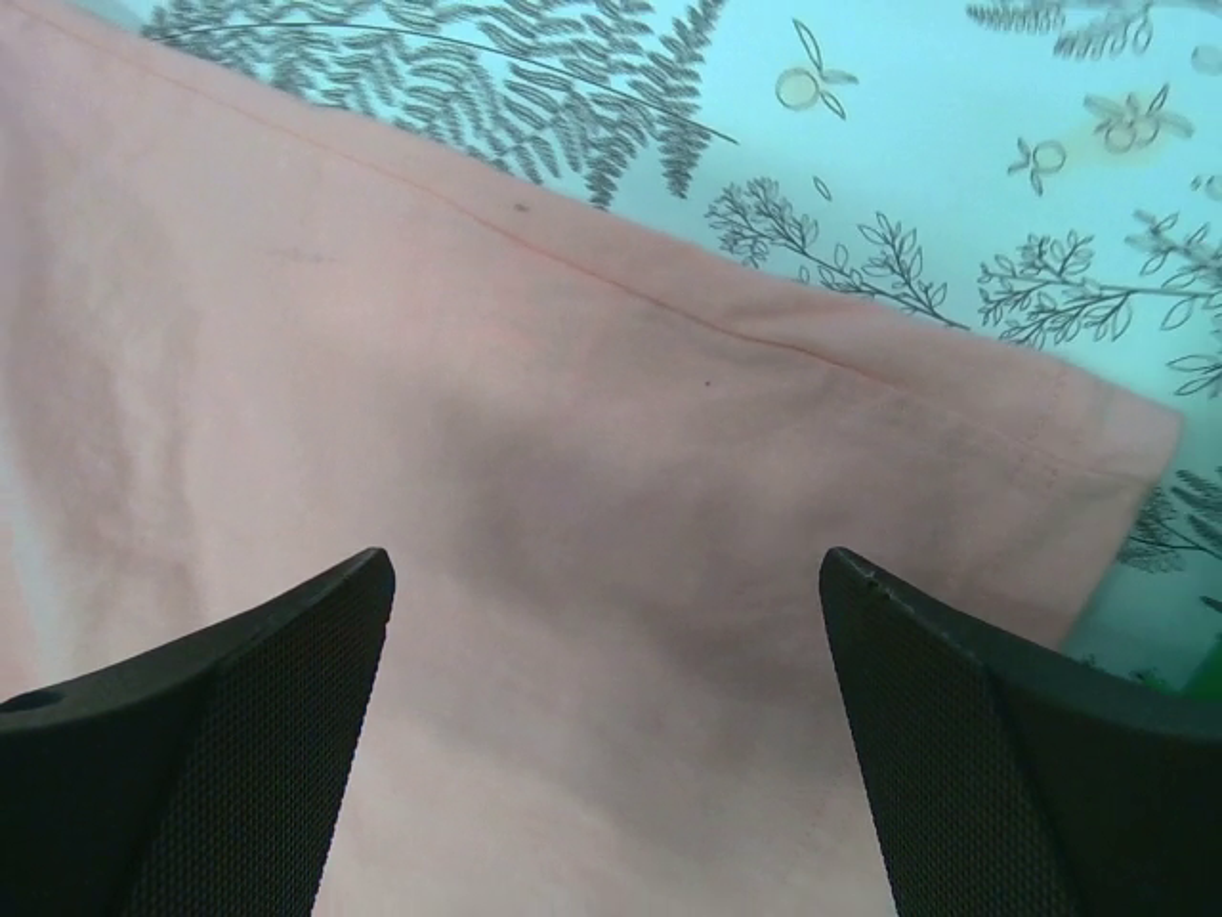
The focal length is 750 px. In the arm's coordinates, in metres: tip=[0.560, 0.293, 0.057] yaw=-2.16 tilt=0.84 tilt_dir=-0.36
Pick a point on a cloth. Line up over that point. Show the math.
Cloth: at (302, 339)
Spot straight below the gripper: (637, 540)
Gap right in the image ≈ -0.090 m
Gap up in the image ≈ 0.050 m
Image right, in the arm's axes = (cos(yaw), sin(yaw)) = (cos(-2.16), sin(-2.16)) = (-0.556, -0.831)
Image up, in the arm's axes = (-sin(yaw), cos(yaw)) = (0.831, -0.556)
Move = gap right × image right + gap up × image up = -0.090 × (-0.556, -0.831) + 0.050 × (0.831, -0.556) = (0.092, 0.047) m
Target = tip + move = (0.560, 0.293) + (0.092, 0.047) = (0.652, 0.340) m
Length of the move = √(0.092² + 0.047²) = 0.103 m
Lined up before moving (within 0.02 m)? 0.103 ≥ 0.02, so no
